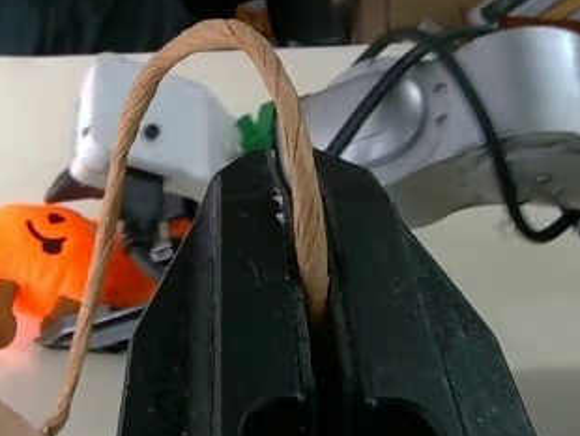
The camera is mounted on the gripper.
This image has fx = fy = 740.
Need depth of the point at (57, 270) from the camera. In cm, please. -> 32.9 cm
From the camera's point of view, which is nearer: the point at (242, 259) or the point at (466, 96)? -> the point at (242, 259)
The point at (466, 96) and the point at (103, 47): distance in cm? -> 64.0 cm
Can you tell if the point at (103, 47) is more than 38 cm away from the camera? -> yes
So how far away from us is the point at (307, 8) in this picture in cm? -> 93.8 cm
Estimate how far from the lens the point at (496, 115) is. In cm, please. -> 25.8 cm
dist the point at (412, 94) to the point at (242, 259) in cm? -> 21.2 cm
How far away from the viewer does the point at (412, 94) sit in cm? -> 27.0 cm
